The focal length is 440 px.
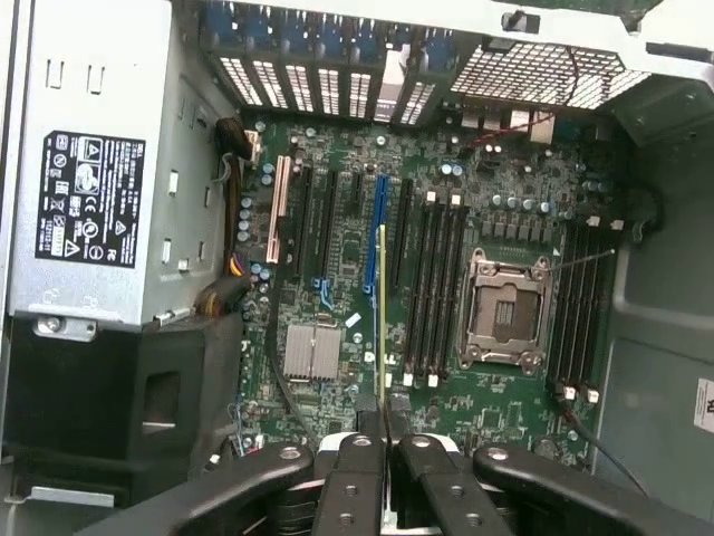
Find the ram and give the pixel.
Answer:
(383,313)

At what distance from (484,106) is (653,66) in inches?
5.02

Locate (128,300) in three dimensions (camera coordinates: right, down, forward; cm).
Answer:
(-11.5, 1.4, 22.1)

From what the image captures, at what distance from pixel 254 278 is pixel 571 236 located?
0.266 meters

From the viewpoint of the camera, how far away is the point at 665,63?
0.765ft

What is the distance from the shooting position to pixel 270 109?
35.8 cm

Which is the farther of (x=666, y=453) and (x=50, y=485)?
(x=666, y=453)

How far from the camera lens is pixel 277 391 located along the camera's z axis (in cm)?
37.0

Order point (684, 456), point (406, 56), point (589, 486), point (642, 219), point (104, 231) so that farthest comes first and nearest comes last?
point (642, 219) → point (684, 456) → point (406, 56) → point (104, 231) → point (589, 486)

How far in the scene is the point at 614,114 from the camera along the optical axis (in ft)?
1.074

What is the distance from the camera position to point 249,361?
1.209 ft

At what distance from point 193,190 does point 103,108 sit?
7.3cm

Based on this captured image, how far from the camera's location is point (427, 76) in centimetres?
26.1

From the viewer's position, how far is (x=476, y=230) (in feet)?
1.208

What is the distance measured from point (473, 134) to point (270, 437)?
305 millimetres

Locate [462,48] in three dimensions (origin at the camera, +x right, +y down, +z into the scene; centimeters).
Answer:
(6.1, -12.9, 25.0)

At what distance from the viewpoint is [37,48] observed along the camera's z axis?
0.698 ft

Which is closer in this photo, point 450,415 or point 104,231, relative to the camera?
point 104,231
